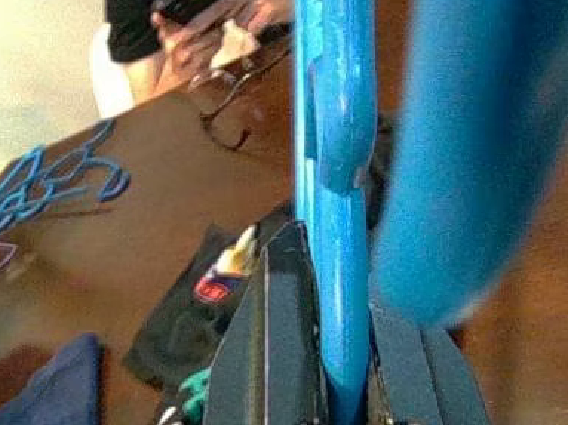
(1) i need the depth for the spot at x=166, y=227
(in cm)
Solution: 50.4 cm.
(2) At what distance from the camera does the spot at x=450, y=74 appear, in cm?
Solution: 6.0 cm.
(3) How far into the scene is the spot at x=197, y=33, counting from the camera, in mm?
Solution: 673 mm.
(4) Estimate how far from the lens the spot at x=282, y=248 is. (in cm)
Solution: 9.1 cm.
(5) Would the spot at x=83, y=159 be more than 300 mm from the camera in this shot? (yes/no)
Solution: Yes.
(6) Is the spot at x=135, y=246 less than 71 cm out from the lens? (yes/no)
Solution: Yes.
